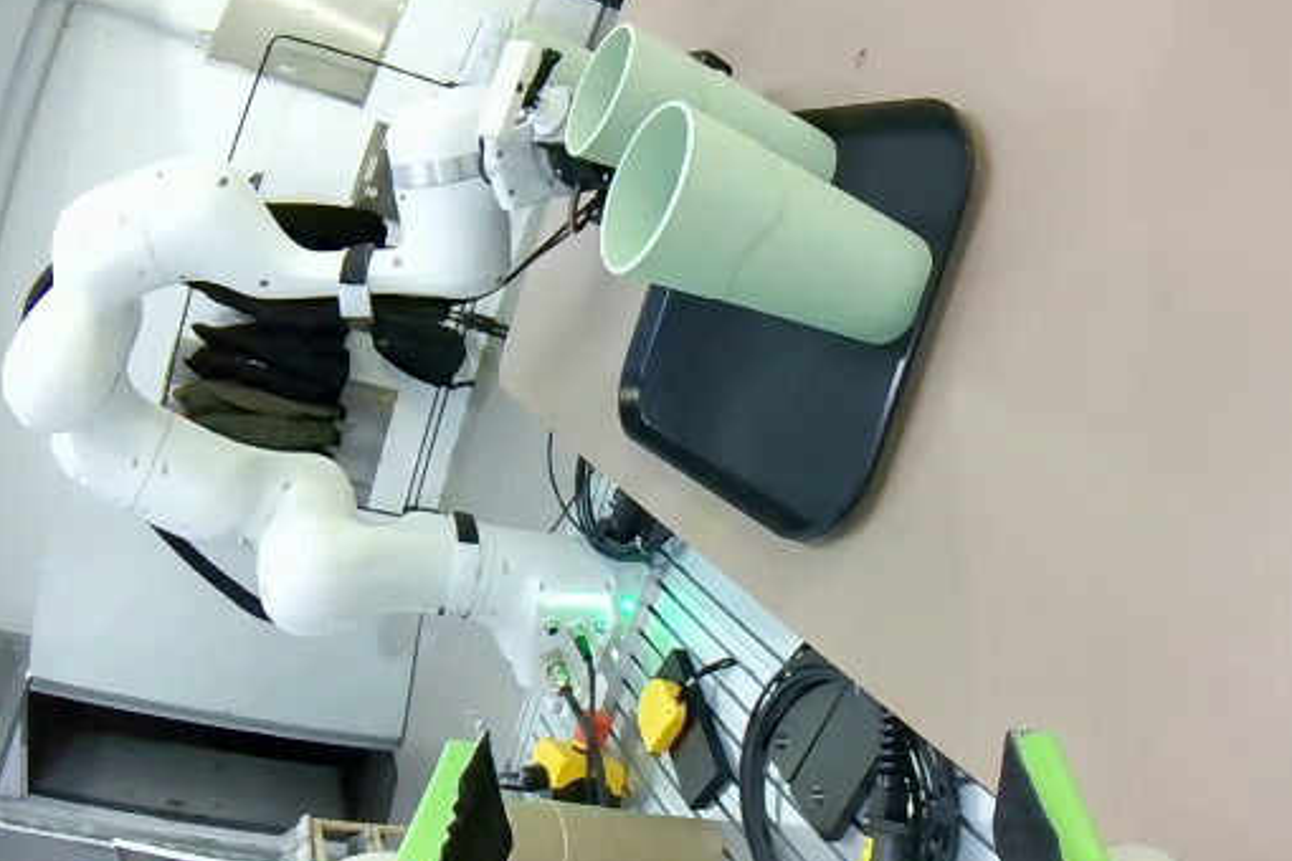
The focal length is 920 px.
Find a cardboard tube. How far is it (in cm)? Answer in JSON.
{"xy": [573, 847], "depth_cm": 69.0}
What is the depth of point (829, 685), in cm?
69.3
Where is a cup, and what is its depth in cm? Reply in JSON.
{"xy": [713, 219], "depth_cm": 39.1}
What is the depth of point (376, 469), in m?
4.12
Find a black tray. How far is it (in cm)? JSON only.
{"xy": [768, 408], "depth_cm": 57.9}
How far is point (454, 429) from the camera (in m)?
4.24
